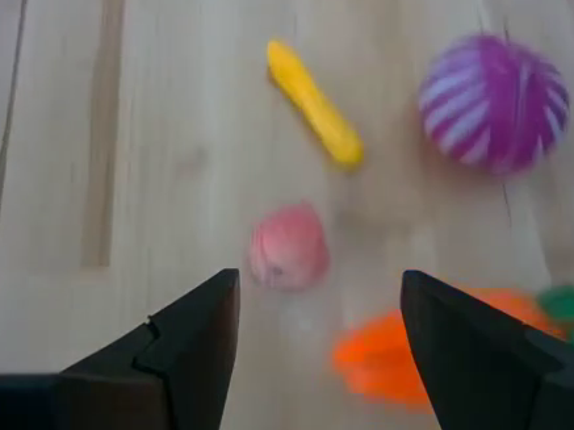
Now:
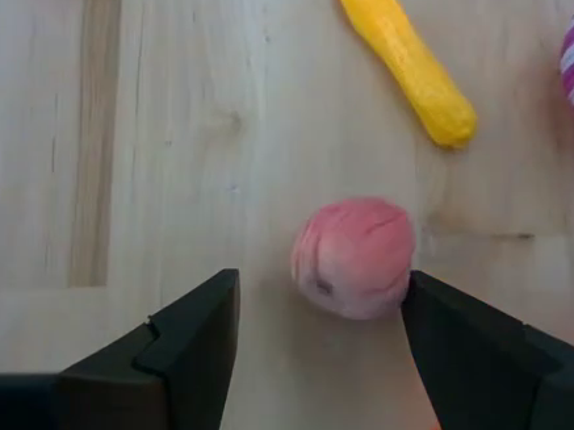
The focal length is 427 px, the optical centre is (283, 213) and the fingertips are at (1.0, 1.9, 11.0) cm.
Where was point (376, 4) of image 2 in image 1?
[292, 71]
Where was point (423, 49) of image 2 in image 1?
[325, 101]
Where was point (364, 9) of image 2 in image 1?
[284, 74]
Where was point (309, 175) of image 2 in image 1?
[251, 188]
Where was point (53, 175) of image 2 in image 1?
[72, 187]
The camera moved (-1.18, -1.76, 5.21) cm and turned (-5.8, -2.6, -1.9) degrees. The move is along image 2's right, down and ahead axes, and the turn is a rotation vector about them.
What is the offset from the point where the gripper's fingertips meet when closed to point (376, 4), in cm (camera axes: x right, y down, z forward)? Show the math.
In image 1: (292, 71)
Lens distortion: small
Corrected for the turn = (292, 71) rotated by (5.8, 2.6, 1.9) degrees = (318, 21)
Disparity in x = 318 - 376 = -58 px
Pixels from centre = 318 - 283 = 35 px
Depth = (focal length × move right - pixels from centre × move ahead) / disparity = (427 × (-1.18) - 35 × 5.21) / (-58) = (-503.86 - 182.35) / (-58) = -686.21 / (-58) = 11.8 cm
Right of the camera = (x - centre x) × depth / focal length = (376 - 283) × 11.8 / 427 = 2.6 cm
Down from the camera = (y - centre y) × depth / focal length = (4 - 213) × 11.8 / 427 = -5.8 cm
Offset = (right, down, depth) - fingertips = (2.6, -5.8, 11.8) - (1.0, 1.9, 11.0) = (1.6, -7.7, 0.8) cm
Would the fingertips close on that exact spot? no
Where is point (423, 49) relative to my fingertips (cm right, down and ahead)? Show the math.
In image 1: (325, 101)
Lens distortion: small
Corrected for the turn = (325, 101) rotated by (5.8, 2.6, 1.9) degrees = (351, 54)
Disparity in x = 351 - 423 = -72 px
Pixels from centre = 351 - 283 = 68 px
Depth = (focal length × move right - pixels from centre × move ahead) / disparity = (427 × (-1.18) - 68 × 5.21) / (-72) = (-503.86 - 354.28) / (-72) = -858.14 / (-72) = 11.9 cm
Right of the camera = (x - centre x) × depth / focal length = (423 - 283) × 11.9 / 427 = 3.9 cm
Down from the camera = (y - centre y) × depth / focal length = (49 - 213) × 11.9 / 427 = -4.6 cm
Offset = (right, down, depth) - fingertips = (3.9, -4.6, 11.9) - (1.0, 1.9, 11.0) = (2.9, -6.5, 0.9) cm
Would the fingertips close on that exact spot? no
